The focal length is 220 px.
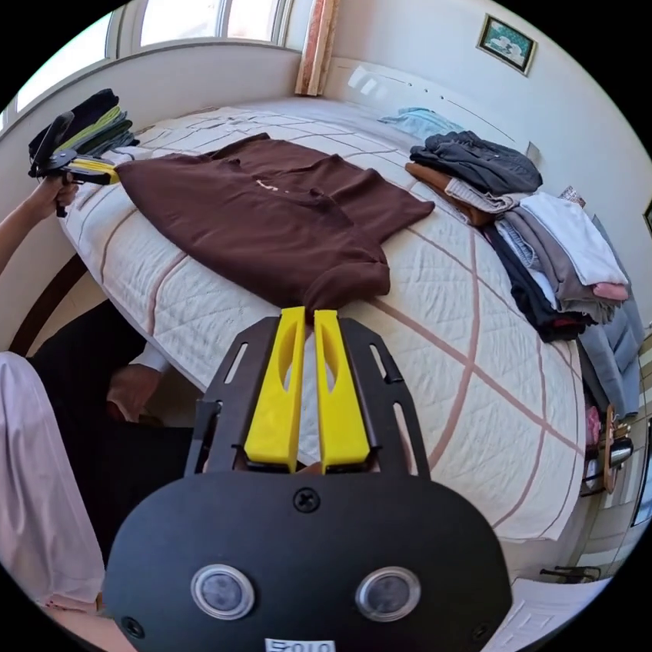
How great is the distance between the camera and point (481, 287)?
32.1 cm

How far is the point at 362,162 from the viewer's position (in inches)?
19.27

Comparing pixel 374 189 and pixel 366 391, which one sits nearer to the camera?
pixel 366 391

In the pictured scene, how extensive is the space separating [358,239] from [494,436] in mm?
303

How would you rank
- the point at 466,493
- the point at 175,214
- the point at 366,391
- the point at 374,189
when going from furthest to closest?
the point at 374,189 > the point at 175,214 > the point at 466,493 > the point at 366,391

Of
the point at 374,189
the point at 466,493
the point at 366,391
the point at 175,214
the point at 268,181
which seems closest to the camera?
the point at 366,391

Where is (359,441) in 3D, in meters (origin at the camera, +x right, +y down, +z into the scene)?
(0.011, 0.037, 0.062)

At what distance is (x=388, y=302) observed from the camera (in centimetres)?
24.9

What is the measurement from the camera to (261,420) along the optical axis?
65 mm

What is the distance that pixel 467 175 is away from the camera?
38.5cm

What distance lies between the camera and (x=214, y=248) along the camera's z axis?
0.225 meters

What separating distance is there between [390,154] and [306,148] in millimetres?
359

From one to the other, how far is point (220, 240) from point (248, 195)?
107 mm

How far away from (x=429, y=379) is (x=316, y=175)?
401 millimetres

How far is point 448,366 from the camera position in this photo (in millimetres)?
226

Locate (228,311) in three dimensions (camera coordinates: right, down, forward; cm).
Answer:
(-10.3, -1.6, 21.4)

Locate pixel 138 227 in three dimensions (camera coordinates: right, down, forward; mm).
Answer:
(-288, -161, 239)

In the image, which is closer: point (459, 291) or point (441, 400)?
point (441, 400)

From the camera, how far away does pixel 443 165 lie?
435mm

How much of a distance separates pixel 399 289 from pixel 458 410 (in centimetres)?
16.0

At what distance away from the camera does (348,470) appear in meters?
0.059

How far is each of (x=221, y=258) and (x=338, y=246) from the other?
0.463ft

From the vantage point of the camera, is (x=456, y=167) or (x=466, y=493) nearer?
(x=466, y=493)
